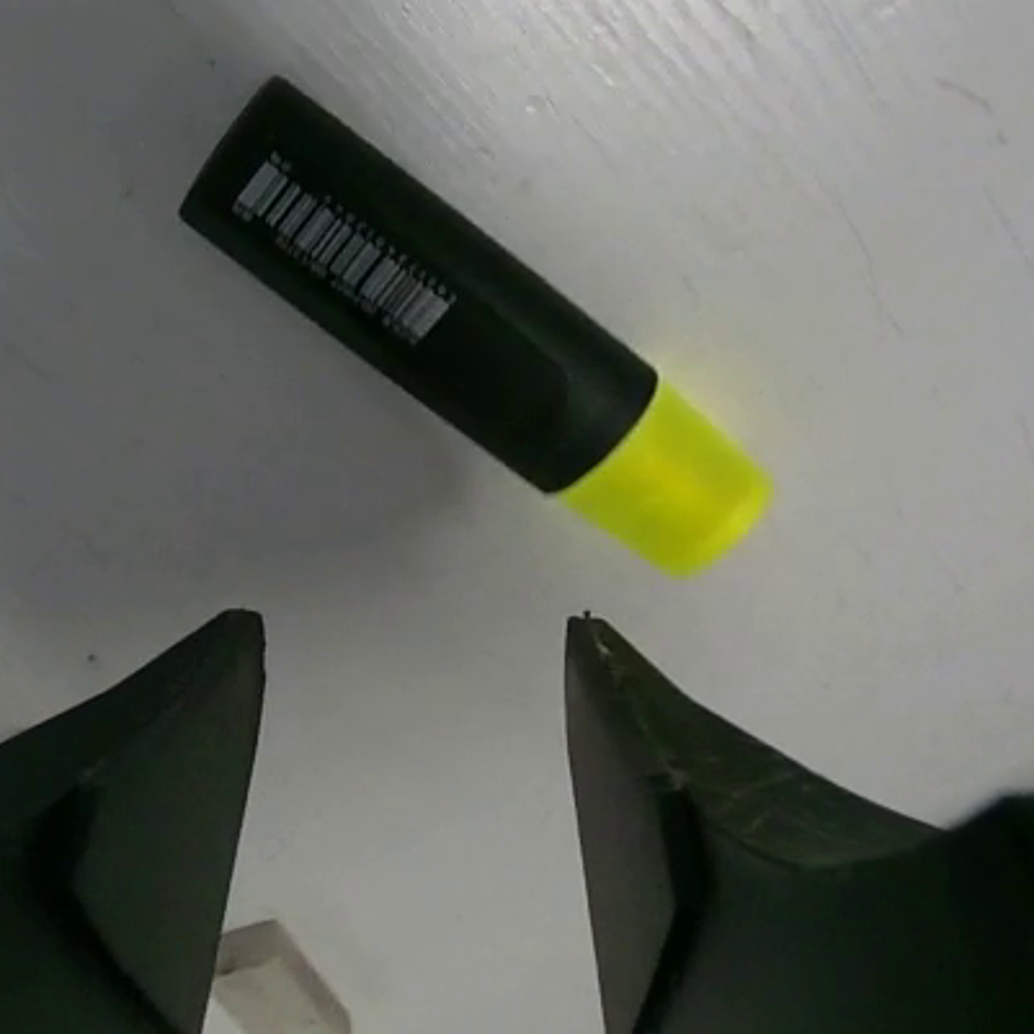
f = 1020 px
Question: Does the yellow-ended highlighter measure wider than 1.3 centimetres across? Yes or no?
Answer: Yes.

Question: Camera-to-beige eraser range, in centimetres? Round it. Reply in plain English.
Answer: The depth is 25 centimetres.

Question: Okay, and how long is the yellow-ended highlighter, in centimetres? Round it. Reply in plain English.
Answer: About 10 centimetres.

